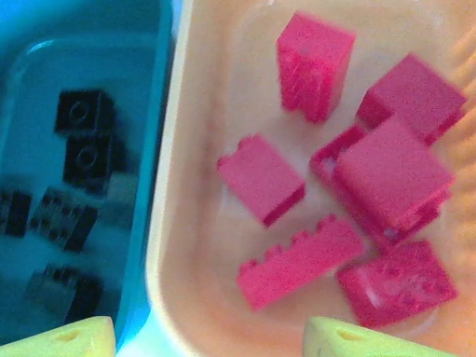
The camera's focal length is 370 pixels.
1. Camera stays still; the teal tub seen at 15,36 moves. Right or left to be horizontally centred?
right
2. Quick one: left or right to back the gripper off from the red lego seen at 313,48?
left
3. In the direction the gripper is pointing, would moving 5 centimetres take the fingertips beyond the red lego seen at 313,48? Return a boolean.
false
